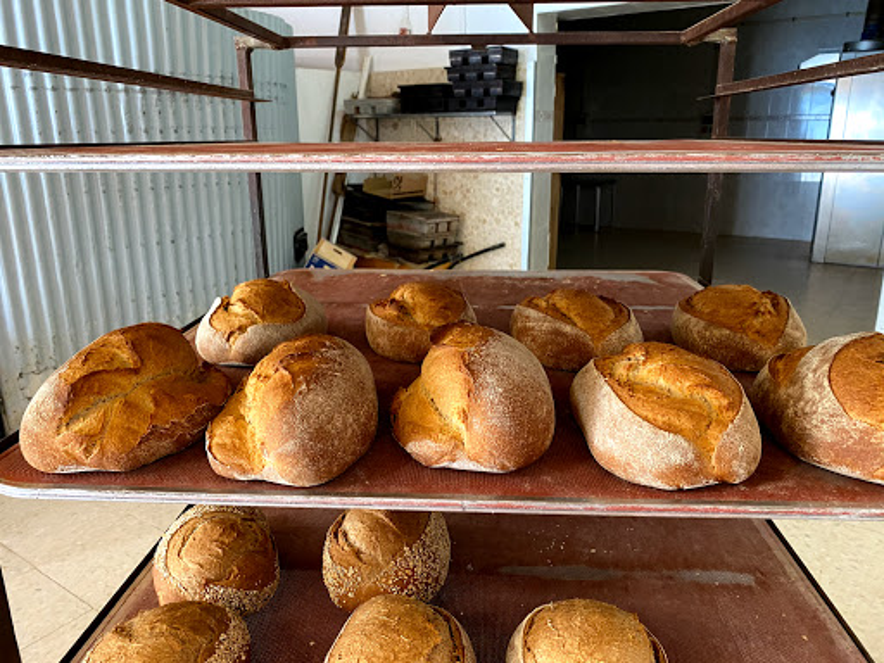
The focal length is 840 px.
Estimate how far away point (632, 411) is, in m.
0.749
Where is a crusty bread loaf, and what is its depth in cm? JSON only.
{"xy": [121, 403], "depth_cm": 76.8}
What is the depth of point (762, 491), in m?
0.732
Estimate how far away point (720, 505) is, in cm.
72.0
